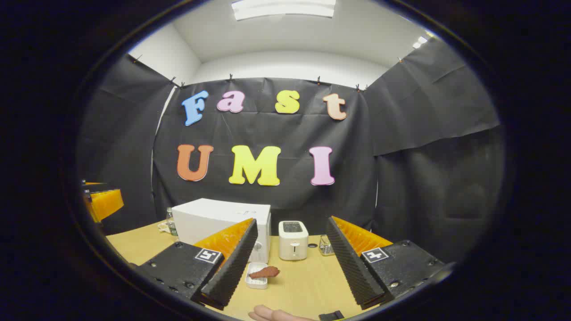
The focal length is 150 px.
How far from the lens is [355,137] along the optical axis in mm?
1050

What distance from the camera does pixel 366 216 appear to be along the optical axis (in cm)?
93.7

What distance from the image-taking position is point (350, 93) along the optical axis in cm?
113.4

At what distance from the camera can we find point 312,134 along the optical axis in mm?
1056

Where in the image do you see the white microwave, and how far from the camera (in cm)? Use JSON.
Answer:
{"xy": [218, 220], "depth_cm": 46.6}

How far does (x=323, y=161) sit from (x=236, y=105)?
2.858 feet

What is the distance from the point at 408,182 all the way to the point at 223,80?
1.748 m

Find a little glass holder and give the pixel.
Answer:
(325, 246)

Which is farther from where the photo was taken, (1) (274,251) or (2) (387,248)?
(1) (274,251)

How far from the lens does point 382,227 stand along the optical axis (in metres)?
0.776

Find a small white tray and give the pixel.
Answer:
[258,284]

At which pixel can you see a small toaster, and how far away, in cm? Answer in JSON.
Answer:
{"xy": [292, 240], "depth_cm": 51.9}

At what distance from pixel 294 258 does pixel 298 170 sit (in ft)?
2.168

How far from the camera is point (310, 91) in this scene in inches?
44.72

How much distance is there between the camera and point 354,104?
1087 mm

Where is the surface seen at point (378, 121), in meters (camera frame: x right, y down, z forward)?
(0.732, -0.385, 0.932)

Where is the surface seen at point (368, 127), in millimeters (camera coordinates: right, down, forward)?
(695, -355, 1051)

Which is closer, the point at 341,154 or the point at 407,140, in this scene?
the point at 407,140

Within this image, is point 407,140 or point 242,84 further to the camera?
point 242,84

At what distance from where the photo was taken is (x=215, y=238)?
93 mm

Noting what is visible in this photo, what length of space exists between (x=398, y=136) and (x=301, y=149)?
28.22 inches
